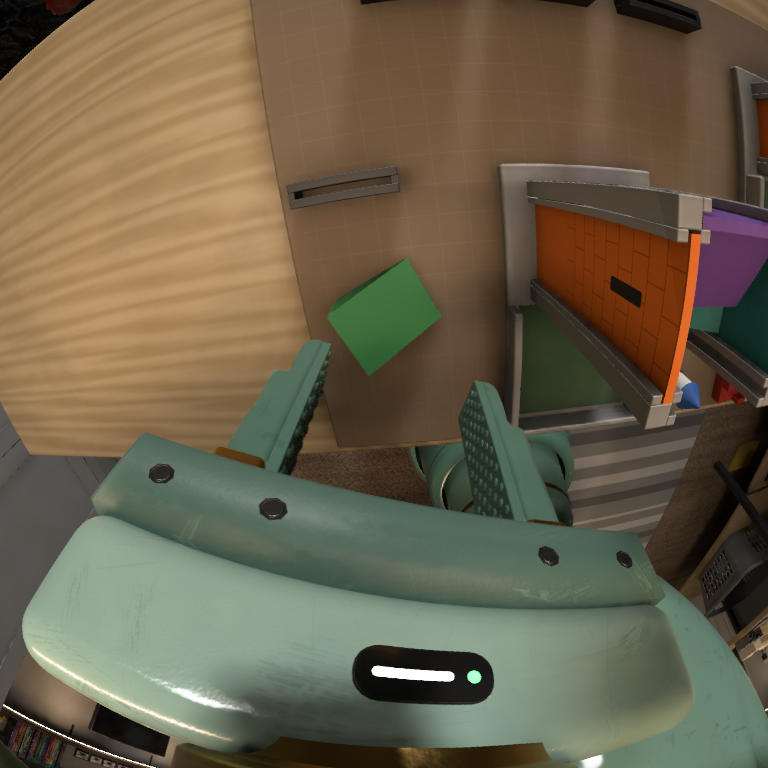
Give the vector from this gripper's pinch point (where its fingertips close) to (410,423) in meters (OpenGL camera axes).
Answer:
(0.016, -0.032, -0.150)

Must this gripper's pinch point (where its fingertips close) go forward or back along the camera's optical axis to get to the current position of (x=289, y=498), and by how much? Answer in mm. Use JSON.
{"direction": "back", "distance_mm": 93}

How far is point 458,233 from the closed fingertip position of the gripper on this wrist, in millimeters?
129

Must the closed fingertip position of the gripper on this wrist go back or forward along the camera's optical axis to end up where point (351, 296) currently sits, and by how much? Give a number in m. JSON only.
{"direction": "forward", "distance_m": 0.079}

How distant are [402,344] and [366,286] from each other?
4.5 cm

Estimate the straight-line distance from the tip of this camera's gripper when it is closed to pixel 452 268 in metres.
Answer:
0.122

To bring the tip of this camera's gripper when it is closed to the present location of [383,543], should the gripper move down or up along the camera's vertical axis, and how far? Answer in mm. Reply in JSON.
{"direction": "down", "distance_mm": 26}

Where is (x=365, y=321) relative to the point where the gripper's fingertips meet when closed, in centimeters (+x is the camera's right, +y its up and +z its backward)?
(-1.7, 3.8, -8.0)

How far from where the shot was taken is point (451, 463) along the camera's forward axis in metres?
0.537

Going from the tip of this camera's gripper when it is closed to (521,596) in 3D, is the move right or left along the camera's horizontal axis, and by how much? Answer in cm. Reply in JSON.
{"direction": "right", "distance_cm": 1.7}

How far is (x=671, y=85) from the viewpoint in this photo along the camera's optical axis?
0.151 metres

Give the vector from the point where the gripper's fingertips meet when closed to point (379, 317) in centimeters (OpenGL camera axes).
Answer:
(-0.9, 4.1, -8.4)

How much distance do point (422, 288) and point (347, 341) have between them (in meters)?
0.062

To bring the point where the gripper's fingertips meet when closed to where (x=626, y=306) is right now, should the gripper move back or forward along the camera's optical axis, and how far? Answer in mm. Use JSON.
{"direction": "back", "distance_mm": 32}

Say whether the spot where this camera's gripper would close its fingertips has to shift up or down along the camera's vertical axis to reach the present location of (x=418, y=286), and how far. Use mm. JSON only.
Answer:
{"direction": "up", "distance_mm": 64}

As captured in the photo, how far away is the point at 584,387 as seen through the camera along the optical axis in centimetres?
26.4

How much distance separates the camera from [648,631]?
0.046 m

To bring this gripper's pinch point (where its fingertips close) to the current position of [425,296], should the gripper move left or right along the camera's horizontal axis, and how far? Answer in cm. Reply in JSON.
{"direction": "right", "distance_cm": 2.2}

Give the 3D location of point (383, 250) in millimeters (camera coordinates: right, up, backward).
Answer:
(0, 87, -235)

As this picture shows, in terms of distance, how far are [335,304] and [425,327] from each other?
0.062 metres
